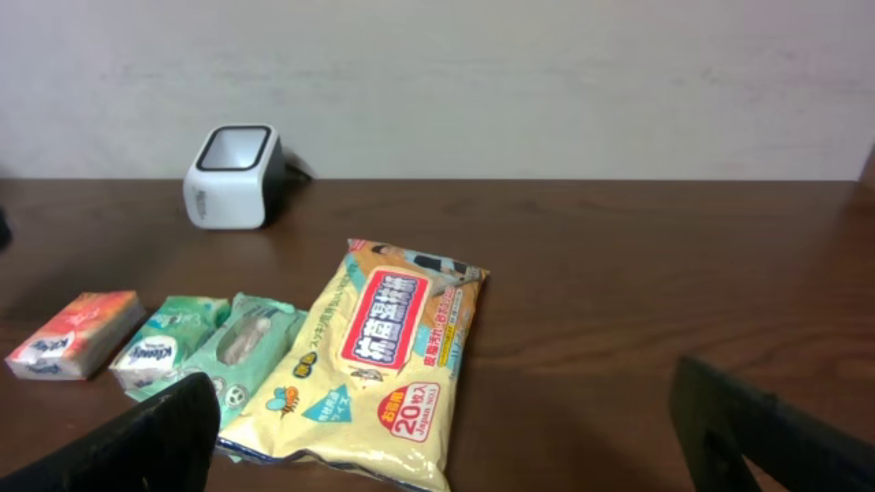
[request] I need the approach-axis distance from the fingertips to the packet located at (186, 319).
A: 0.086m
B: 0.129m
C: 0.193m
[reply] C
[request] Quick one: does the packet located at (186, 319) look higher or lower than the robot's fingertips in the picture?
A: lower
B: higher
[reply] B
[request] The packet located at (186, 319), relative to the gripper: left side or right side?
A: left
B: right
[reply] A
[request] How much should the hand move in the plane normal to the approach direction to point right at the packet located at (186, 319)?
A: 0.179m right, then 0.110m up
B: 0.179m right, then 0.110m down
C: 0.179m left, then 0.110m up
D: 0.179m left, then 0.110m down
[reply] D
